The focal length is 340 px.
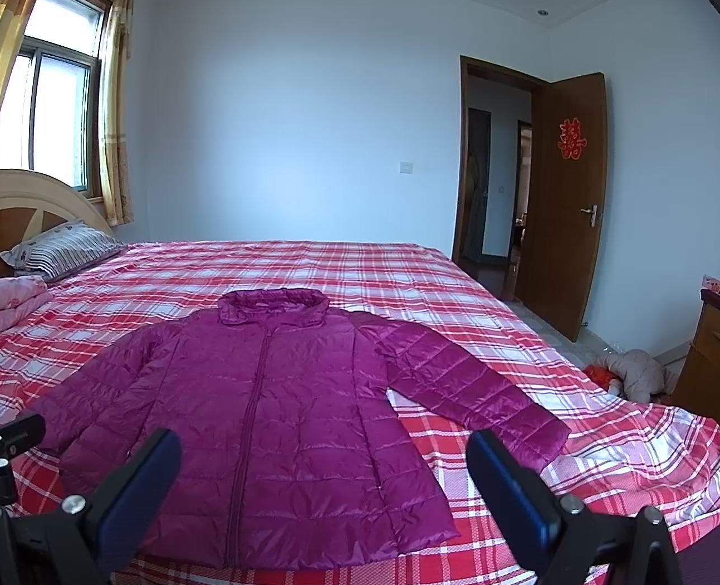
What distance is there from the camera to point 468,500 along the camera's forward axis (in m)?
0.299

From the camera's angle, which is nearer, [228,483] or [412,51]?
[228,483]

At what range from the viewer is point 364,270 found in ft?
3.631

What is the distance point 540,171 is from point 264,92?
216.7 cm

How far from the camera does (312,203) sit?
2338mm

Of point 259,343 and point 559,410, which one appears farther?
point 259,343

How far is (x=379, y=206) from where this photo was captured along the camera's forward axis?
2399 mm

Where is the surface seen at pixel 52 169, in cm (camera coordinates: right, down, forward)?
(-160.9, -75.3, 118.9)

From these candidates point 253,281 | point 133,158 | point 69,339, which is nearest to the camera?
point 69,339

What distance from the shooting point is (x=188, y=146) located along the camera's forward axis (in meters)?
2.088

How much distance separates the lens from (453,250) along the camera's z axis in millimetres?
2563

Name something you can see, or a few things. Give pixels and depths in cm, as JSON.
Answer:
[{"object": "wooden door", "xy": [573, 200], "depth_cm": 200.9}]

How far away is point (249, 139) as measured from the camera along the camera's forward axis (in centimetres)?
214.2

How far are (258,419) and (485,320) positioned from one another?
57.9cm

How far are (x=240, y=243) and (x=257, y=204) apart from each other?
895 millimetres

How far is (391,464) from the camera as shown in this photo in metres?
0.331

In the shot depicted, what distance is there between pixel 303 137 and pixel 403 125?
71.1 centimetres

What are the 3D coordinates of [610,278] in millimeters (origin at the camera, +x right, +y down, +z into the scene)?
(1632, -149, 1776)
